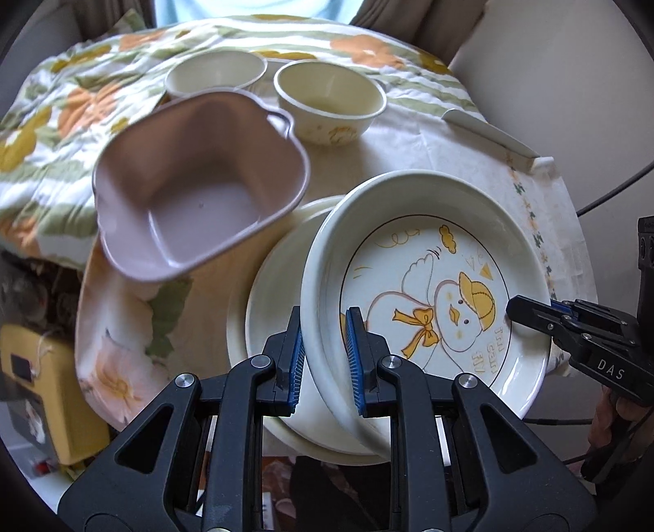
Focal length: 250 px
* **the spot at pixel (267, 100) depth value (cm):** 26
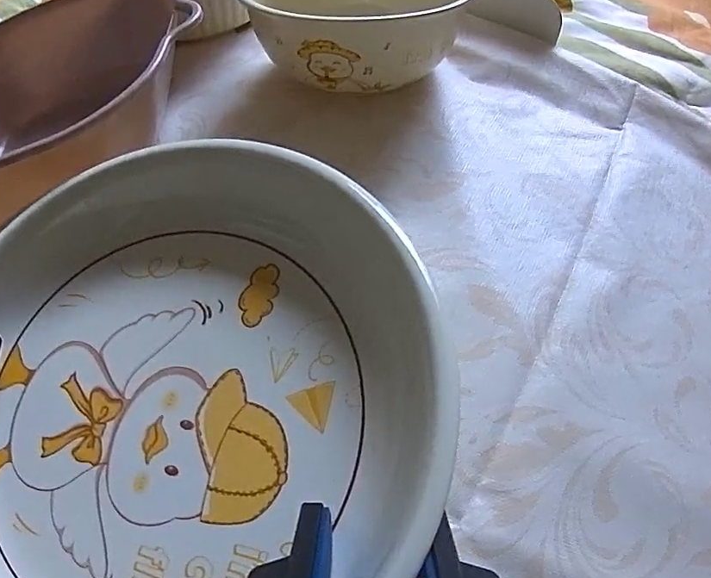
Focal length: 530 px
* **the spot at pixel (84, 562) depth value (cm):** 12
